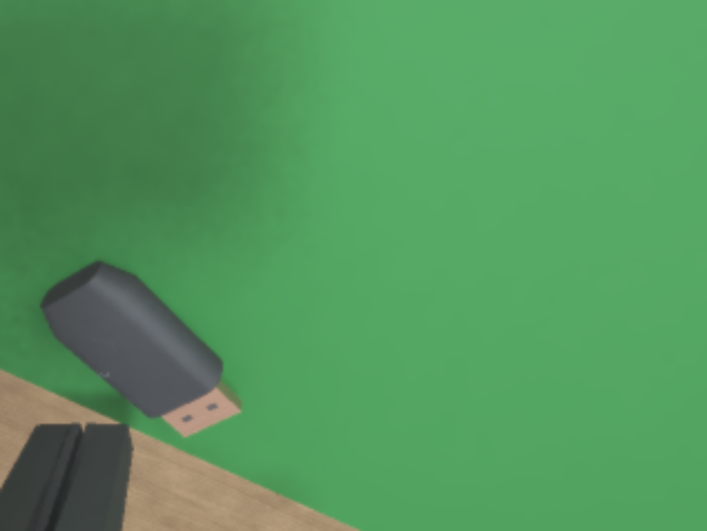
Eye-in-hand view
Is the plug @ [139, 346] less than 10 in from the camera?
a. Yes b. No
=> a. Yes
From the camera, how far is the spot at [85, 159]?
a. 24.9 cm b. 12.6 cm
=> b. 12.6 cm
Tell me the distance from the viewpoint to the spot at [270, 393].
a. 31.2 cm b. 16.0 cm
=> b. 16.0 cm
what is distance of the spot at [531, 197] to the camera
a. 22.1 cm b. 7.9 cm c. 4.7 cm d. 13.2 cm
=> d. 13.2 cm
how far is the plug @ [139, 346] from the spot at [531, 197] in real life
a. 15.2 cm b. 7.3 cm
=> b. 7.3 cm
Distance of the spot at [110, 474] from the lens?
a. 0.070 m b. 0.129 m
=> b. 0.129 m
